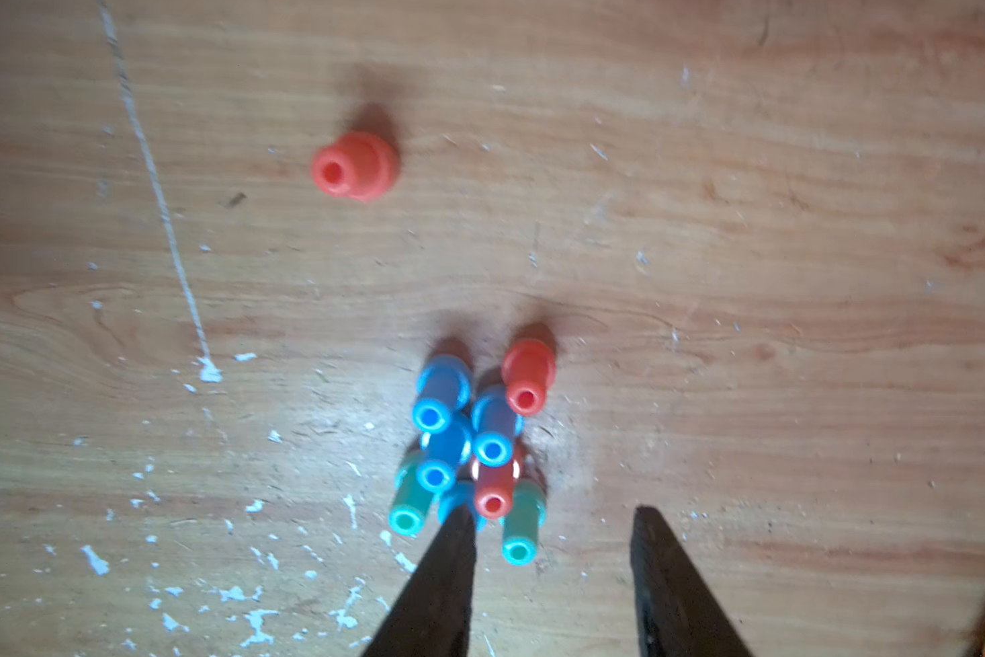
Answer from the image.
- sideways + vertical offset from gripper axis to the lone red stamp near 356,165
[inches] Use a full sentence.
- To center the lone red stamp near 356,165 on the tool axis, the gripper moves 3.0 inches left and 1.9 inches up.
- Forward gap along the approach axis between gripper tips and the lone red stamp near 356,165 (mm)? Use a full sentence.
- Projected onto the approach axis, the distance from the fingertips to the lone red stamp near 356,165 comes to 105 millimeters.
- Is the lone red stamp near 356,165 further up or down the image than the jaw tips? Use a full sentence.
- In the image, the lone red stamp near 356,165 appears further up.
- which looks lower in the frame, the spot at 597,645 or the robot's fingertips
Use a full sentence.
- In the frame, the spot at 597,645 appears lower than the robot's fingertips.
